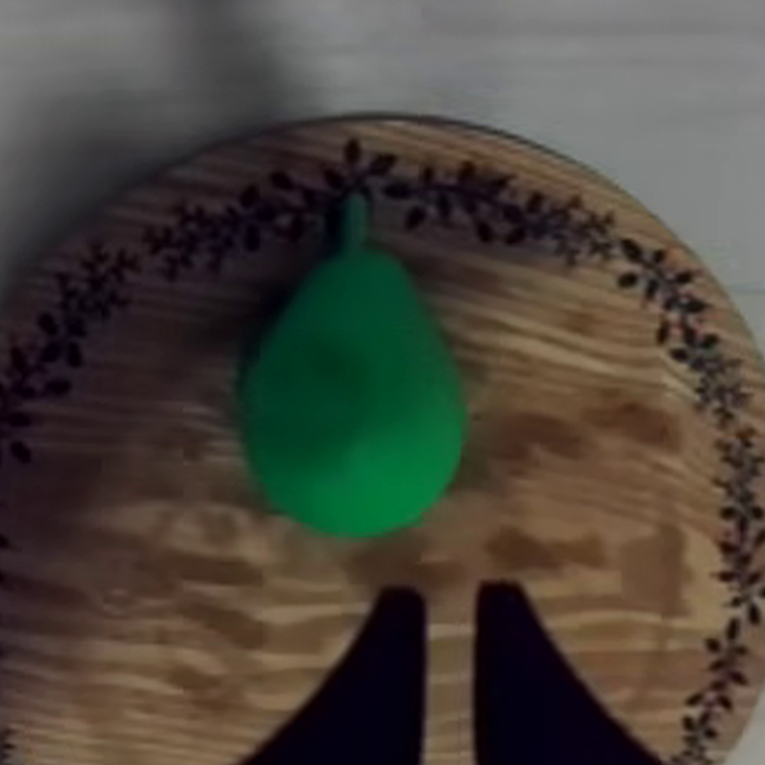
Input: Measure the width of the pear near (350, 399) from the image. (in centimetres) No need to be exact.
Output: 6 centimetres, roughly.
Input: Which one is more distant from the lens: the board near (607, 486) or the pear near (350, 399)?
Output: That's the board.
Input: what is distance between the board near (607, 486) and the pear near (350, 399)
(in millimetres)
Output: That's roughly 120 millimetres.
